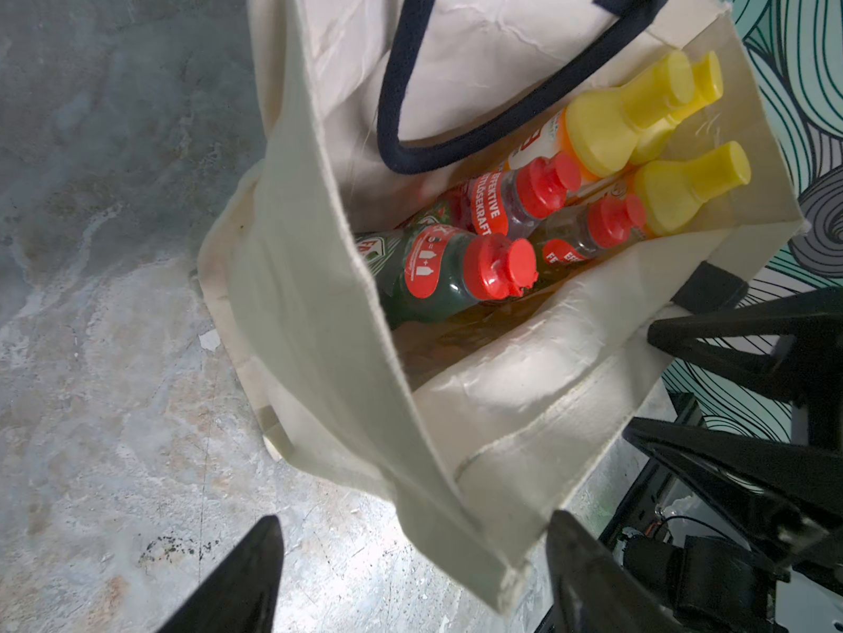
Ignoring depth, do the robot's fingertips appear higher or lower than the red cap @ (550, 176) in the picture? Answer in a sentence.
In the picture, the robot's fingertips appear lower than the red cap @ (550, 176).
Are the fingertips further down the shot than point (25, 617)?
No.
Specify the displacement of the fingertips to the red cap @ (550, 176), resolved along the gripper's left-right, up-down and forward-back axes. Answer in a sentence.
The fingertips need to go 8 cm to the right, 7 cm up and 15 cm forward.
